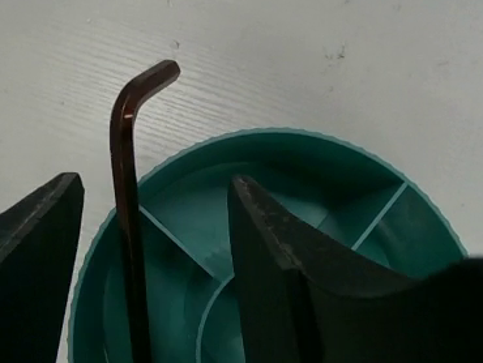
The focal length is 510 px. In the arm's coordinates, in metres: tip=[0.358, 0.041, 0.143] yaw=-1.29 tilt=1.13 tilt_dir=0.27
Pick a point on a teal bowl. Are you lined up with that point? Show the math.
Teal bowl: at (324, 178)
Going straight down, the gripper lands at: (153, 218)
Offset right in the image ≈ 0.072 m
Offset up in the image ≈ 0.012 m
Image right, in the arm's axes = (cos(yaw), sin(yaw)) = (cos(-1.29), sin(-1.29)) = (0.277, -0.961)
Image up, in the arm's axes = (-sin(yaw), cos(yaw)) = (0.961, 0.277)
Move = offset right × image right + offset up × image up = 0.072 × (0.277, -0.961) + 0.012 × (0.961, 0.277) = (0.031, -0.066) m
Goal = tip + move = (0.358, 0.041) + (0.031, -0.066) = (0.389, -0.025) m
Distance to move = √(0.031² + (-0.066)²) = 0.073 m
Lined up (within 0.02 m)? 0.073 ≥ 0.02, so no
